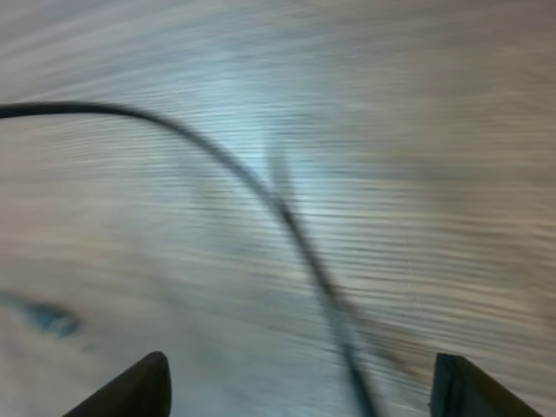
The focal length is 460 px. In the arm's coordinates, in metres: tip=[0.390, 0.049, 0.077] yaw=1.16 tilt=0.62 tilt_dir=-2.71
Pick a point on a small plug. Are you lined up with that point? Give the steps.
Small plug: at (55, 322)
Going straight down, the gripper lands at: (419, 295)
Gap right in the picture ≈ -0.245 m
Gap up in the picture ≈ -0.047 m
Picture right, in the arm's axes = (cos(yaw), sin(yaw)) = (cos(1.16), sin(1.16)) = (0.399, 0.917)
Picture up, in the arm's axes = (-sin(yaw), cos(yaw)) = (-0.917, 0.399)
Move = gap right × picture right + gap up × picture up = -0.245 × (0.399, 0.917) + (-0.047) × (-0.917, 0.399) = (-0.055, -0.243) m
New position = tip + move = (0.390, 0.049) + (-0.055, -0.243) = (0.335, -0.194) m
Length of the move = √((-0.055)² + (-0.243)²) = 0.249 m
Lined up (within 0.02 m)? 0.249 ≥ 0.02, so no
